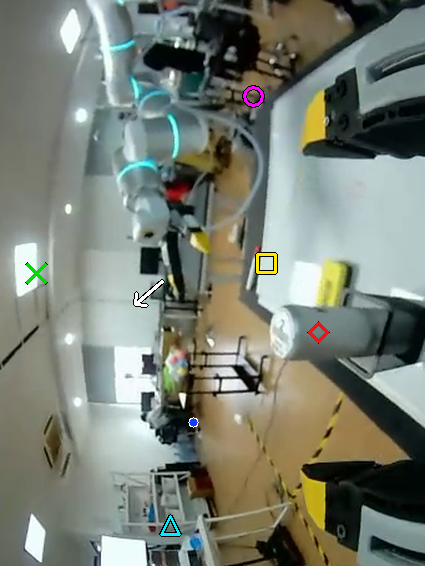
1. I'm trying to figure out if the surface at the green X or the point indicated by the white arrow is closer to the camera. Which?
surface at the green X
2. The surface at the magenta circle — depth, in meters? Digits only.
2.23
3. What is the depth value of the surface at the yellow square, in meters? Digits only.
0.70
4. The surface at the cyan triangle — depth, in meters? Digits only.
2.73
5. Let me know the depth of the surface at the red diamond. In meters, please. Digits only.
0.20
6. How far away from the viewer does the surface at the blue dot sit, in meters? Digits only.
4.96
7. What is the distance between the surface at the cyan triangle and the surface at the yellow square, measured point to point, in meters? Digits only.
4.31
